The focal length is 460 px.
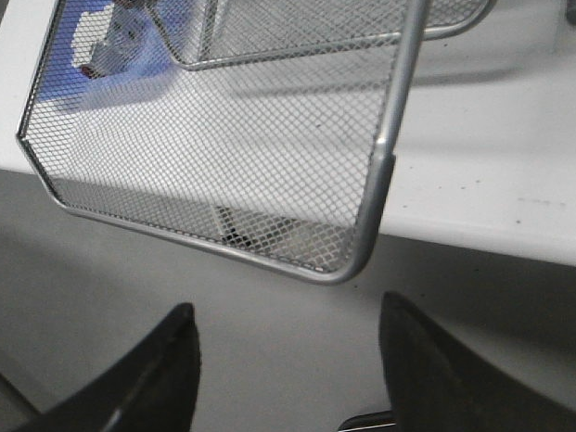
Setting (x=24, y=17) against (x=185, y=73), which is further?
(x=24, y=17)

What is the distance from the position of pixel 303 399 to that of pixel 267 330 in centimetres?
20.9

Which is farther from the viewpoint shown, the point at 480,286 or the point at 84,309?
the point at 84,309

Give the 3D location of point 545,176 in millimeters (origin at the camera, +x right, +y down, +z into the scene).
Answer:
(122, -19, 220)

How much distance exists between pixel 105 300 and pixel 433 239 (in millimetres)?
1722

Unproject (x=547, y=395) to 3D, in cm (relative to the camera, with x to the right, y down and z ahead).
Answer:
(47.1, 32.5, 84.6)

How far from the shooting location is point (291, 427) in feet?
3.83

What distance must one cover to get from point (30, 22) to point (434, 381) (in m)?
0.75

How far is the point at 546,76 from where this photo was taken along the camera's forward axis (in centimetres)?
23.0

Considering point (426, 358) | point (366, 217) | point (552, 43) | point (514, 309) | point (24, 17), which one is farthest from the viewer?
point (514, 309)

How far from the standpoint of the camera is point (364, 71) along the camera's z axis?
0.30 m

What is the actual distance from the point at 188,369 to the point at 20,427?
0.130 ft

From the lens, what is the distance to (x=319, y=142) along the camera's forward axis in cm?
30.7

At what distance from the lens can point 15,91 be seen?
24.34 inches

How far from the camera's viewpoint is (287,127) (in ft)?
1.07

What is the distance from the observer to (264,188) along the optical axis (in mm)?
327

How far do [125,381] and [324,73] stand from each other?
27.7 centimetres

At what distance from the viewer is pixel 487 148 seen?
23.9 centimetres

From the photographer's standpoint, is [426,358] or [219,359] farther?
[219,359]

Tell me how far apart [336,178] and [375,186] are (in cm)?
15.7

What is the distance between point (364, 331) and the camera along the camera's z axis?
3.662 ft

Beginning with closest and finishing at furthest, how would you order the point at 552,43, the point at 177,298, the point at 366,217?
1. the point at 366,217
2. the point at 552,43
3. the point at 177,298

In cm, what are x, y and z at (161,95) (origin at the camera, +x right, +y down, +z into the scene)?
(-11.6, -11.1, 41.9)
